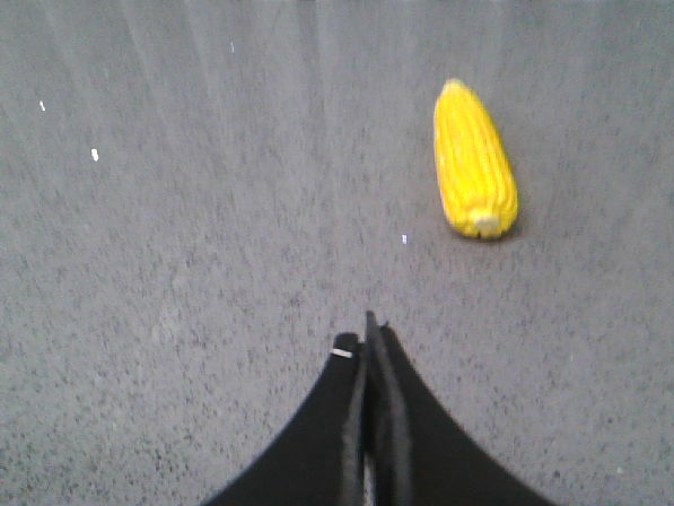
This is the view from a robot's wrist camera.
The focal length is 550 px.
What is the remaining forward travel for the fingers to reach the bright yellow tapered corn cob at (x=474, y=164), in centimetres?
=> 28.0 centimetres.
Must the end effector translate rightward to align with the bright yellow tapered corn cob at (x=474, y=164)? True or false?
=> True.
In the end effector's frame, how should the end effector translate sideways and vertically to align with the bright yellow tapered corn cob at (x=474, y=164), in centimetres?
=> 7.6 centimetres right / 2.8 centimetres down.
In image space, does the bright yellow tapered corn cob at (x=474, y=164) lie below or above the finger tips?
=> Above.
